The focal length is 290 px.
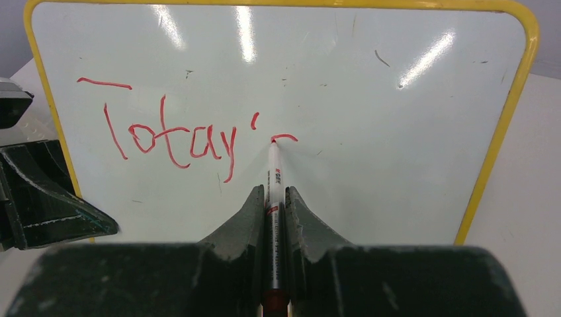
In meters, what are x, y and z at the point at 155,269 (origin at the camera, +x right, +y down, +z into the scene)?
(-0.014, 0.013, 0.033)

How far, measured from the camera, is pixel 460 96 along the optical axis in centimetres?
16.9

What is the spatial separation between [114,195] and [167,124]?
4.10 inches

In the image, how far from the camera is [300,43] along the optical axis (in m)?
0.180

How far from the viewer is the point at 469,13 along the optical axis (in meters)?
0.154

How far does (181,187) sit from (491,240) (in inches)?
13.54

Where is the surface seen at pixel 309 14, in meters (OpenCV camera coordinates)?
(0.019, -0.088, 0.173)

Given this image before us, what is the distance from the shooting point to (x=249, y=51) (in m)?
0.190

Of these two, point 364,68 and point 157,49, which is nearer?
point 364,68

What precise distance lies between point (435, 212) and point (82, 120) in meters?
0.296

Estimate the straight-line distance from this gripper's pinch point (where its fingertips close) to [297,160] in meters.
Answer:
0.066

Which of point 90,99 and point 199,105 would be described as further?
point 90,99

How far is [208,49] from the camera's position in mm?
197

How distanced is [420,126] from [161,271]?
184 mm

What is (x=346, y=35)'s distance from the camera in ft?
0.565

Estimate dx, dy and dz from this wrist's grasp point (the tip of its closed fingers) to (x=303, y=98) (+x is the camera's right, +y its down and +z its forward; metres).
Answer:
(0.018, -0.058, 0.043)

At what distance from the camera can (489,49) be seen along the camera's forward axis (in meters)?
0.156

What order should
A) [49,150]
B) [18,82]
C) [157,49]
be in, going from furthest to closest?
[18,82] → [49,150] → [157,49]

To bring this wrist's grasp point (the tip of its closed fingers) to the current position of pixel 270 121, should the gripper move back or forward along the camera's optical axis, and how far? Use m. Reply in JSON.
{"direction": "forward", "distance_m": 0.056}

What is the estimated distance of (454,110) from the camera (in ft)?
0.566

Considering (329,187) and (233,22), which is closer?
(233,22)

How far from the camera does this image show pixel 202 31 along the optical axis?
19.3 cm

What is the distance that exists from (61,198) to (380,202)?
292 mm

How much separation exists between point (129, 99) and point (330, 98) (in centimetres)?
15.9

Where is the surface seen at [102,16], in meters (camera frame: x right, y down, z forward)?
(-0.129, -0.105, 0.206)

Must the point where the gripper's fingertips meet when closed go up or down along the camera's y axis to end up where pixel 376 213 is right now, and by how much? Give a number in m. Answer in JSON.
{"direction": "down", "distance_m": 0.024}

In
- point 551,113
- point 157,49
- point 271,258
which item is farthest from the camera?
point 551,113
